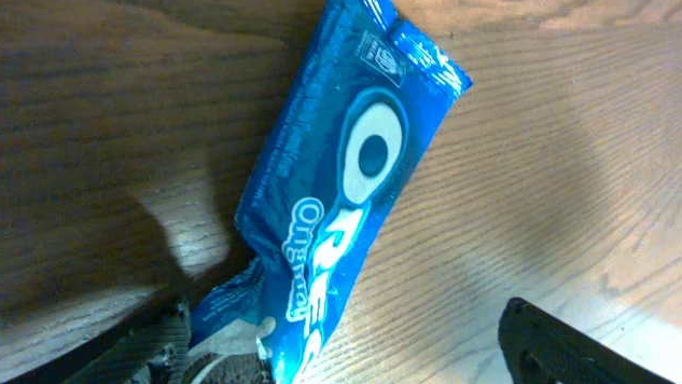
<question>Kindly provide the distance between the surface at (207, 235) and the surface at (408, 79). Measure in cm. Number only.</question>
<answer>7.8</answer>
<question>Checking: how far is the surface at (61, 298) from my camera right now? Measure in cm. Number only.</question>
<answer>9.3</answer>
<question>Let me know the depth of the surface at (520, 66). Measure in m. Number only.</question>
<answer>0.172</answer>
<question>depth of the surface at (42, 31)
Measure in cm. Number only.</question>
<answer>8.1</answer>
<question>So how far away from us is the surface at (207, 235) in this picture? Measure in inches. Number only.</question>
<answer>4.3</answer>
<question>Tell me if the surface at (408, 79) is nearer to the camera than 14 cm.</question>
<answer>Yes</answer>
